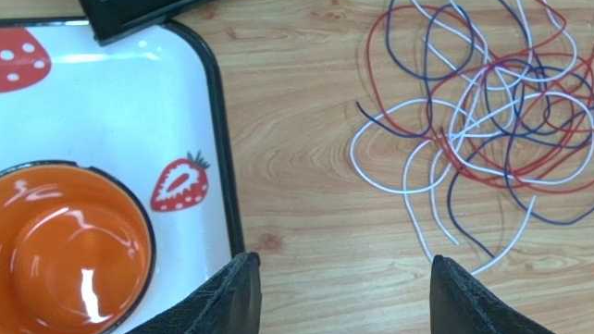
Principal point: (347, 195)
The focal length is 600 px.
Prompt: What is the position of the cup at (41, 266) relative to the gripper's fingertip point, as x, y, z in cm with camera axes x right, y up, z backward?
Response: -17.0, -2.1, -18.2

